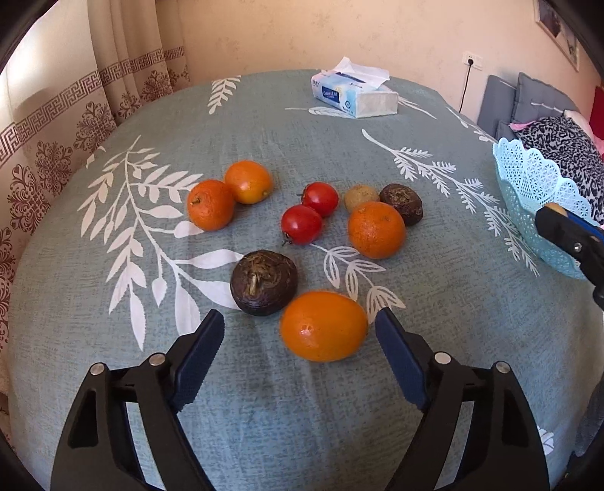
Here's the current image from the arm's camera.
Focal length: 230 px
Dragging the mouse pointer from the tan round fruit near (361, 193) to the dark brown fruit near (265, 277) in this image, which way would it move, left or right?
Answer:
left
If this image were projected onto a thin translucent screen, which side of the tan round fruit near (361, 193) would the dark brown fruit near (265, 277) seem to be on, right or left, to someone standing behind the screen?
Answer:
right
